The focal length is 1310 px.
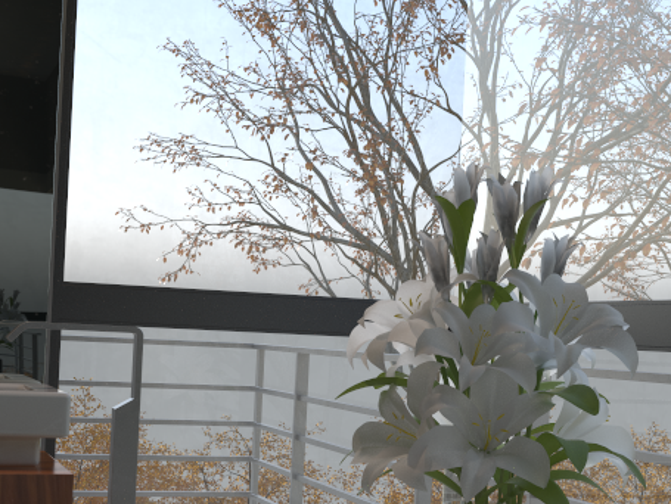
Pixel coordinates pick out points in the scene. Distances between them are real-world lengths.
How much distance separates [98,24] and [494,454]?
4.06 metres

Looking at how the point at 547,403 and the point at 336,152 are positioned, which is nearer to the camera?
the point at 547,403

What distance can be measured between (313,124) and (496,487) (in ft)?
13.3

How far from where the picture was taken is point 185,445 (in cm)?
540

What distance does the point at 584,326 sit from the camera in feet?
6.24

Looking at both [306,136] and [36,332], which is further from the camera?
[306,136]

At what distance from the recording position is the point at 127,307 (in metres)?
2.96

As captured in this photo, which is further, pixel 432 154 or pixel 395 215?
pixel 395 215

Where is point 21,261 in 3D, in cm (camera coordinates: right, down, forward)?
(-69, 2, 287)

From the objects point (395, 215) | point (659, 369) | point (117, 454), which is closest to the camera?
point (117, 454)

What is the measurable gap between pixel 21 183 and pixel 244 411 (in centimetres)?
273

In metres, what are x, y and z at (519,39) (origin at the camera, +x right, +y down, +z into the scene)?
(0.76, -0.87, 5.44)

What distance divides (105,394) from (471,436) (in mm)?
3595

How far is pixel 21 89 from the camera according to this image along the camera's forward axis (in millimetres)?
2886

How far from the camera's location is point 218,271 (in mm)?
5528

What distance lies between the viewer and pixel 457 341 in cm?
188

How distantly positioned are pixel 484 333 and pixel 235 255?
12.3ft

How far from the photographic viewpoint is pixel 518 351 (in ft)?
6.09

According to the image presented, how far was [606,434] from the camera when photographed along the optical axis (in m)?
1.95

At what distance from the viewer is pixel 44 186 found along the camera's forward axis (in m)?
2.89

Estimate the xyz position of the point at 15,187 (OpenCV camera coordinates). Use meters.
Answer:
(-0.70, -0.14, 2.87)

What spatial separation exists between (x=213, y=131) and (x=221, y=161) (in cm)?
13

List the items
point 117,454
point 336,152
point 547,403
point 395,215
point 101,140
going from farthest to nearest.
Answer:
point 395,215, point 336,152, point 101,140, point 117,454, point 547,403
